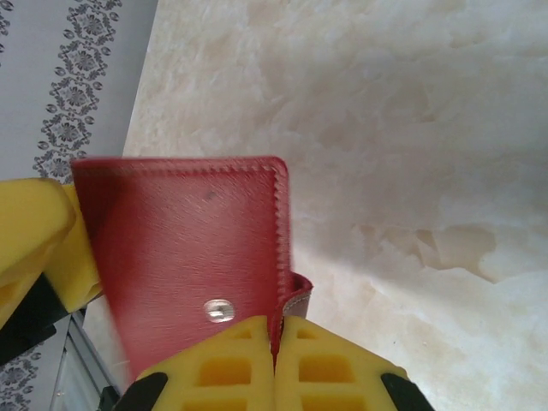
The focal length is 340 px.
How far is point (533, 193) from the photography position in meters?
0.16

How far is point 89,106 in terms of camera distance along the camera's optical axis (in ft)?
1.85

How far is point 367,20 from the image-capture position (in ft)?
0.79

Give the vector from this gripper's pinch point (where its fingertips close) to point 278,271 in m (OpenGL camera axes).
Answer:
(0.001, 0.015, -0.016)

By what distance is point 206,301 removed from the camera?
0.387 feet

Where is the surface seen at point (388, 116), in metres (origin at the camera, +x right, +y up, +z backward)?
(0.074, 0.060, -0.218)

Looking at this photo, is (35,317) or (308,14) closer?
(35,317)

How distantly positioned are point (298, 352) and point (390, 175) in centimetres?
16.3

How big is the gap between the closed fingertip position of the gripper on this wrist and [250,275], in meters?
0.02

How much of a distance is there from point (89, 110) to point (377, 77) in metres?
0.52

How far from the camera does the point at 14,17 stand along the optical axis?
48.1 cm

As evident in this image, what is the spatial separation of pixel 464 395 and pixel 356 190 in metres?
0.13

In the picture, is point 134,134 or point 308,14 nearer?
point 308,14

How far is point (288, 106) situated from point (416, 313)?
187mm

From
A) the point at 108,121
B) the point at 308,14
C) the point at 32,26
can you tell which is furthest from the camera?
the point at 108,121

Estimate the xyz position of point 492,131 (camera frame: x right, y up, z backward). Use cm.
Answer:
(11.4, 4.0, -17.3)

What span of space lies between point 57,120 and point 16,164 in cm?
9.2

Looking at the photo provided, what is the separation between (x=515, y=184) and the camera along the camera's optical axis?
163mm

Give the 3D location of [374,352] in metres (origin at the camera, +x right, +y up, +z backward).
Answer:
(0.060, -0.085, -0.200)

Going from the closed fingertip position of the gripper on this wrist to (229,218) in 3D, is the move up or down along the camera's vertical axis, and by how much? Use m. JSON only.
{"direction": "up", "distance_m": 0.032}

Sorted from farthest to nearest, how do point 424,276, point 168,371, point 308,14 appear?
point 308,14, point 424,276, point 168,371

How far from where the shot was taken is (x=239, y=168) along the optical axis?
4.02 inches

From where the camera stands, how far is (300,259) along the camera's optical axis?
250 millimetres

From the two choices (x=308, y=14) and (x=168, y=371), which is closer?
(x=168, y=371)

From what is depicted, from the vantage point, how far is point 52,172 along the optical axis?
1.786 ft

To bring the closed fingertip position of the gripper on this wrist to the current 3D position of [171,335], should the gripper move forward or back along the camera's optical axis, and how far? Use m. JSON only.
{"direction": "forward", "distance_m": 0.033}

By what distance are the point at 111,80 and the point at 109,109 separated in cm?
5.0
